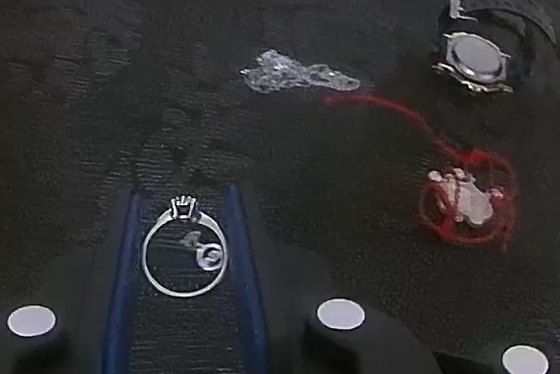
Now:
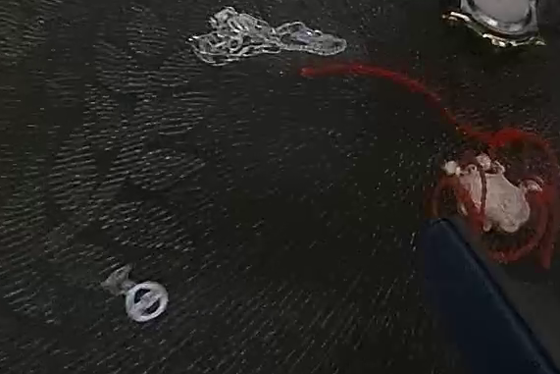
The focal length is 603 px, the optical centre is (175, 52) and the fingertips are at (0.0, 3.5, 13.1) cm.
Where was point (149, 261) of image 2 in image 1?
[213, 229]
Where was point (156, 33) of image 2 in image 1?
[214, 65]
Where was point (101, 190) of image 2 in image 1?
[176, 178]
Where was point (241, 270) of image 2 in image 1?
[280, 239]
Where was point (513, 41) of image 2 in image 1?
[486, 87]
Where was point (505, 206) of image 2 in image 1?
[473, 206]
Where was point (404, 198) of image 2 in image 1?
[398, 196]
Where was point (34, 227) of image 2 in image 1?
[126, 202]
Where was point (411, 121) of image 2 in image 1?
[406, 141]
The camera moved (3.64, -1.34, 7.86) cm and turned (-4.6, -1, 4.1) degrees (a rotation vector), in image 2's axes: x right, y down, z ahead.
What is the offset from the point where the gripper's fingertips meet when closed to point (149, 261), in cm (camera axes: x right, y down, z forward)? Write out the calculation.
Match in image 1: (213, 229)
Lens distortion: small
With the camera's turn undone = (213, 229) rotated by (4.6, 1, -4.1) degrees = (233, 174)
Shift in y = 174 - 261 = -87 px
Pixels from centre = 174 - 52 = 122 px
Depth = (focal length × move down - pixels from centre × move ahead) / shift = (603 × (-1.34) - 122 × 7.86) / (-87) = (-808.02 - 958.92) / (-87) = -1766.94 / (-87) = 20.3 cm
Right of the camera ≈ -0.9 cm
Down from the camera ≈ 7.3 cm
Offset = (right, down, depth) - fingertips = (-0.9, 7.3, 20.3) - (0.0, 3.5, 13.1) = (-0.9, 3.8, 7.2) cm
Between the fingers? no
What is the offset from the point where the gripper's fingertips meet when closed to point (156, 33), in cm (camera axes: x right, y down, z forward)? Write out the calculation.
Match in image 1: (214, 65)
Lens distortion: small
With the camera's turn undone = (214, 65) rotated by (4.6, 1, -4.1) degrees = (224, 13)
Shift in x = 224 - 156 = 68 px
Pixels from centre = 224 - 175 = 49 px
Depth = (focal length × move right - pixels from centre × move ahead) / shift = (603 × 3.64 - 49 × 7.86) / 68 = (2194.92 - 385.14) / 68 = 1809.78 / 68 = 26.6 cm
Right of the camera = (x - centre x) × depth / focal length = (156 - 175) × 26.6 / 603 = -0.8 cm
Down from the camera = (y - centre y) × depth / focal length = (33 - 52) × 26.6 / 603 = -0.8 cm
Offset = (right, down, depth) - fingertips = (-0.8, -0.8, 26.6) - (0.0, 3.5, 13.1) = (-0.8, -4.3, 13.5) cm
Between the fingers? no
